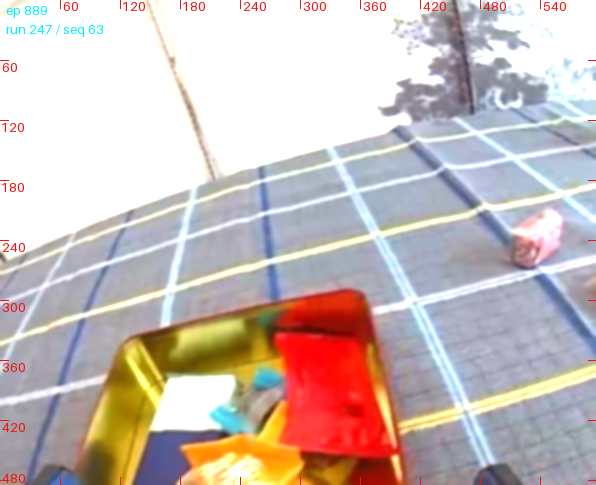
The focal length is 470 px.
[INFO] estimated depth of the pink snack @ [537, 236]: 334 millimetres
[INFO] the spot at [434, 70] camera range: 787 millimetres
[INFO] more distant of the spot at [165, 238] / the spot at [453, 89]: The spot at [453, 89]
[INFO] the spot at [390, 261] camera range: 401 millimetres
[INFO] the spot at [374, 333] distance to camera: 257 millimetres
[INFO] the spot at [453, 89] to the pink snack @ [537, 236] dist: 560 millimetres
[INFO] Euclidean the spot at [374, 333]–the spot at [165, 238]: 374 millimetres
